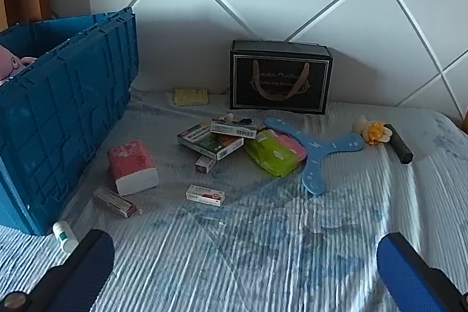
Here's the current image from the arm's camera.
How far is the blue boomerang at [320, 154] to the tissue pack at [133, 165]? Use inches. Answer: Somewhere around 16.5 in.
How far is the worktop at [243, 308] to the blue crate at [37, 123]? Use inches. Answer: Somewhere around 16.4 in.
Which sits in front relative to the camera, the tissue pack at [133, 165] or the blue crate at [37, 123]? Answer: The blue crate is closer to the camera.
